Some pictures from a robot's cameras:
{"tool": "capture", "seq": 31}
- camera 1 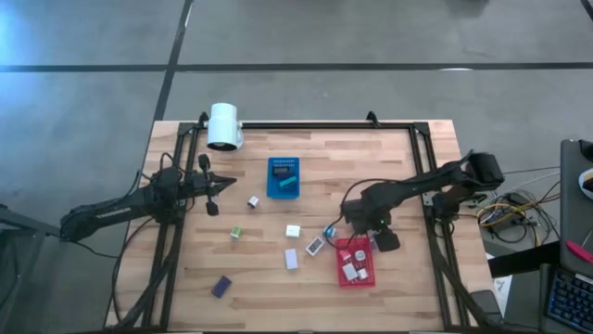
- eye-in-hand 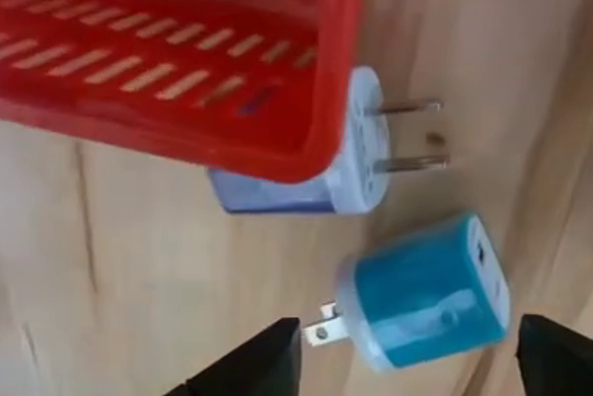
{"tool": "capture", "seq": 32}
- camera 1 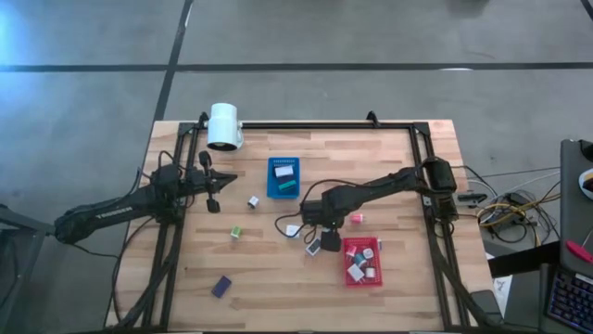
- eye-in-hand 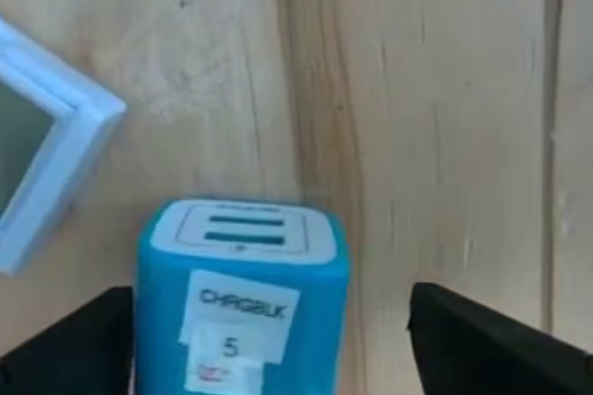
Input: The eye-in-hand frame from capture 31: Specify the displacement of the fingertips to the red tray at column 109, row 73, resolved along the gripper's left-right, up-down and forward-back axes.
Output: left by 6.3cm, then up by 5.4cm, then forward by 1.2cm
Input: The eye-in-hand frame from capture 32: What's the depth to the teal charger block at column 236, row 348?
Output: 8.7cm
